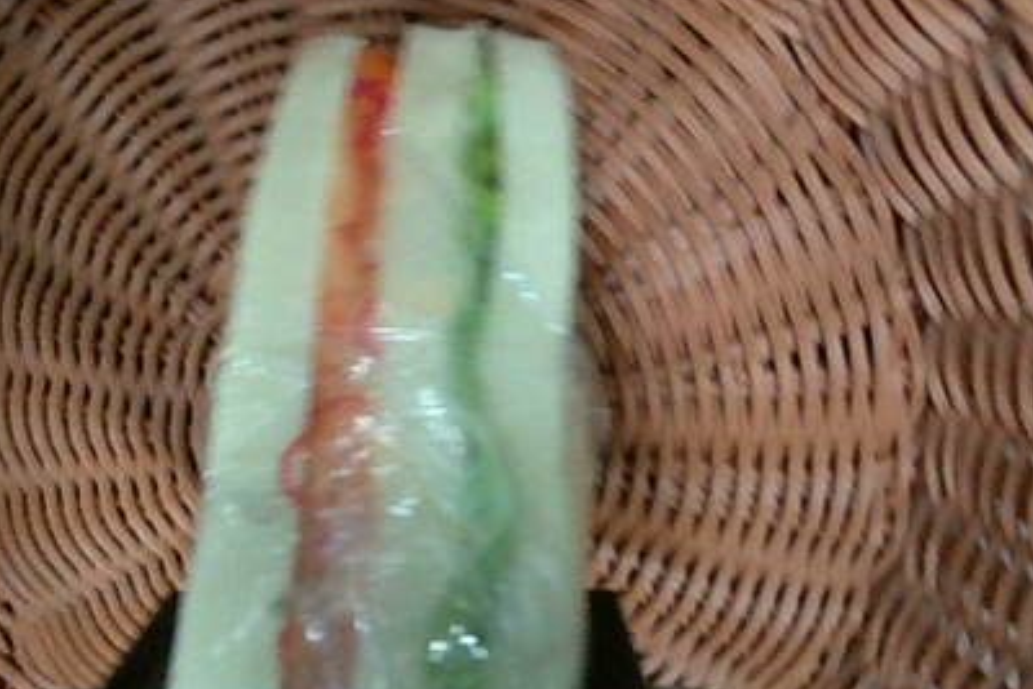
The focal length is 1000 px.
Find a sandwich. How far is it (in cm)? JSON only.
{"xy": [380, 651], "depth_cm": 11.6}
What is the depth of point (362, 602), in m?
0.118
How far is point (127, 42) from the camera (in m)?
0.199
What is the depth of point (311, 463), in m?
0.125
